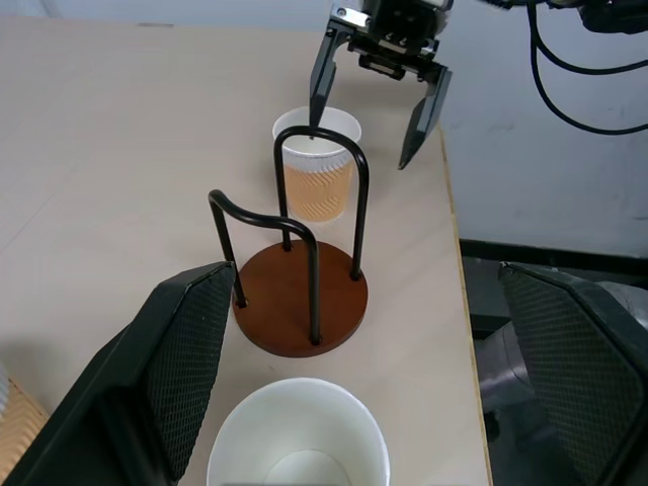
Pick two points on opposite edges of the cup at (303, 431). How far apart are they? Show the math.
Physical span ≈ 7.0 cm
Edges: (220, 431), (380, 431)
Span in the image = 380 - 220 = 160 px
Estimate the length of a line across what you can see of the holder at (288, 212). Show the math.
Physical span ≈ 15.6 cm
Edges: (288, 128), (288, 356)
Span in the image = 356 - 128 = 228 px
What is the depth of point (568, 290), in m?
0.077
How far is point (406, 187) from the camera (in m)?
0.404
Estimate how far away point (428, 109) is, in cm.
28.4
